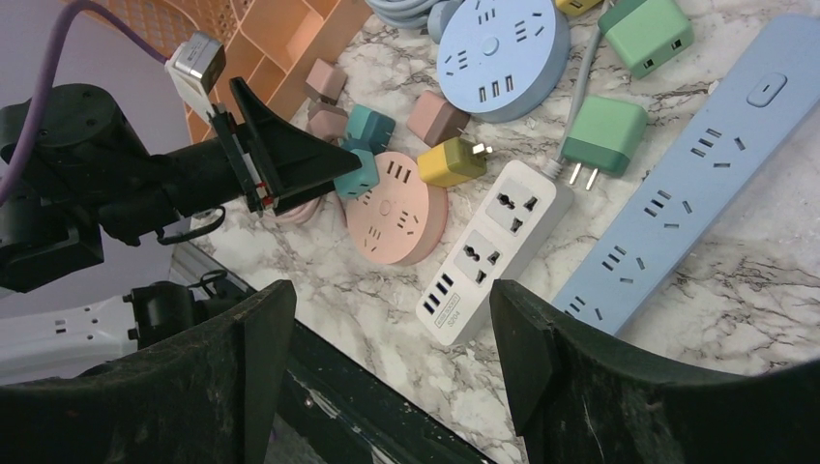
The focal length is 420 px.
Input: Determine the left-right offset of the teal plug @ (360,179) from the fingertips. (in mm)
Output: 40 millimeters left.
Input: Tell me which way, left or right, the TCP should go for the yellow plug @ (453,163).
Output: Right.
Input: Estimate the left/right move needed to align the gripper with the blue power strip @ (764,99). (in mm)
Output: 197 millimeters right.
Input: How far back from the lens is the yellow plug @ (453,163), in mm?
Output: 336 millimeters.
